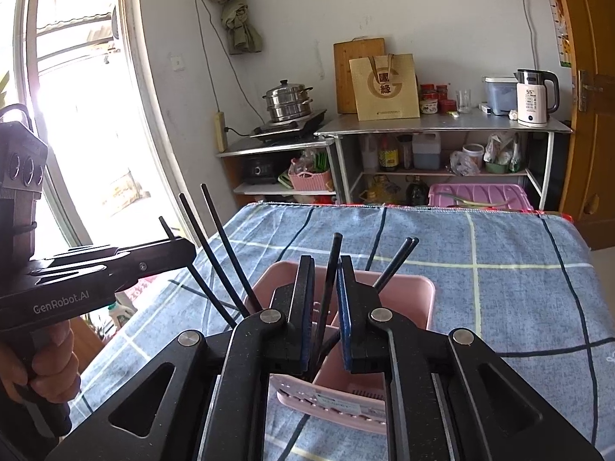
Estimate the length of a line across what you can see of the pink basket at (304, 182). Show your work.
Real size ≈ 21.8 cm
Opposite edges: (291, 183), (332, 180)
Apparent size = sqrt((332 - 291)^2 + (183 - 180)^2) = 41 px
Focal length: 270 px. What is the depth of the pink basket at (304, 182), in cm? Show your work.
Distance from the camera = focal length * real size / apparent size = 270 * 21.8 / 41 = 143.6 cm
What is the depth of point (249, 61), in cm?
159.5
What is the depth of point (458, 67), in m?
1.17
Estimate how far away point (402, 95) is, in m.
1.15
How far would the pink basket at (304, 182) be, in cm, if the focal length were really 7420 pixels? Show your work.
Distance from the camera = focal length * real size / apparent size = 7420 * 21.8 / 41 = 3945.3 cm
